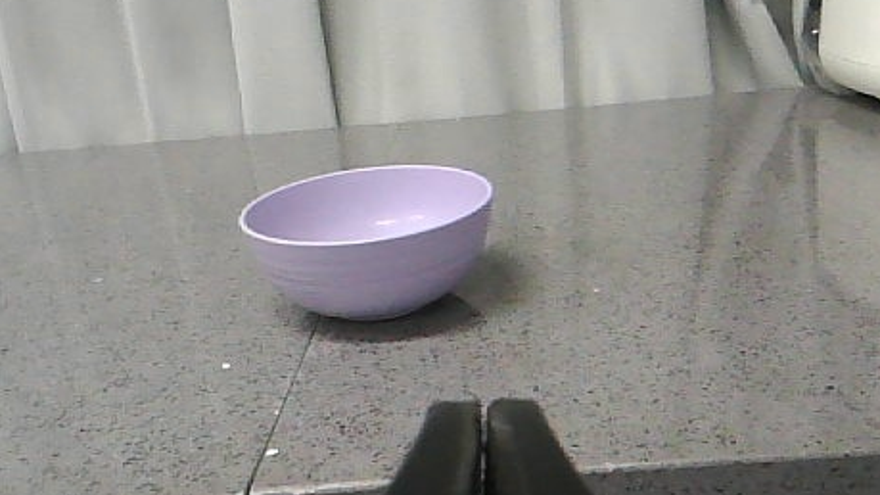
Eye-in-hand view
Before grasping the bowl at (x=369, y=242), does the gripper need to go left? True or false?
True.
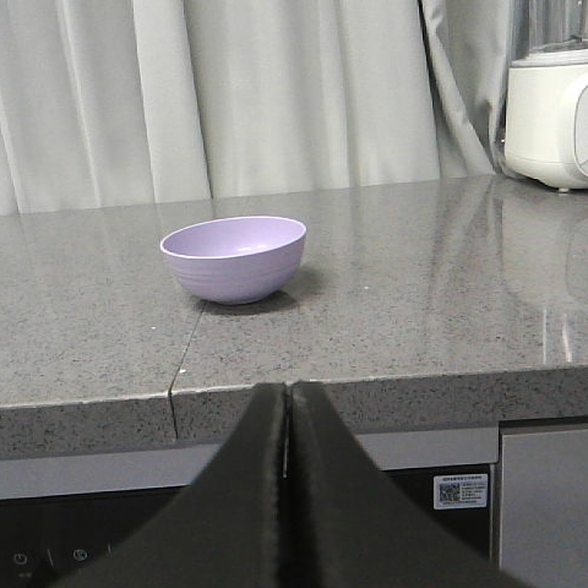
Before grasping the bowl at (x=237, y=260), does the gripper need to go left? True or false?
True.
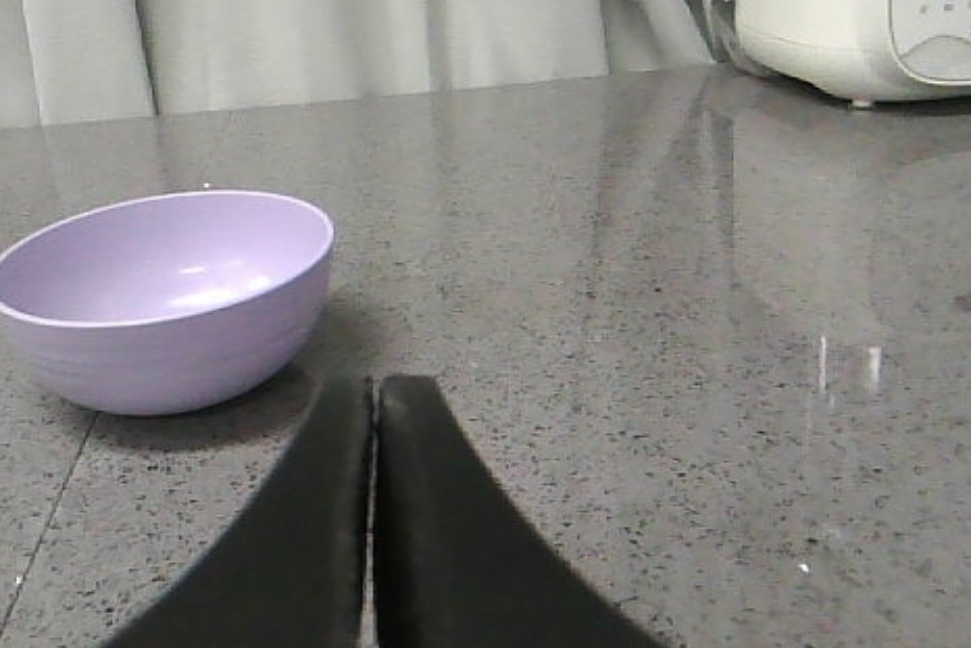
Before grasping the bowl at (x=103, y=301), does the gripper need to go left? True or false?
True.
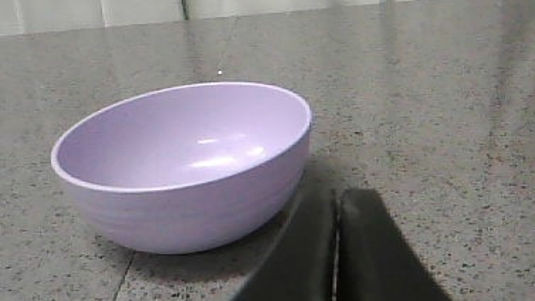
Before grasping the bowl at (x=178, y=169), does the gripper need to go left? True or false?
True.
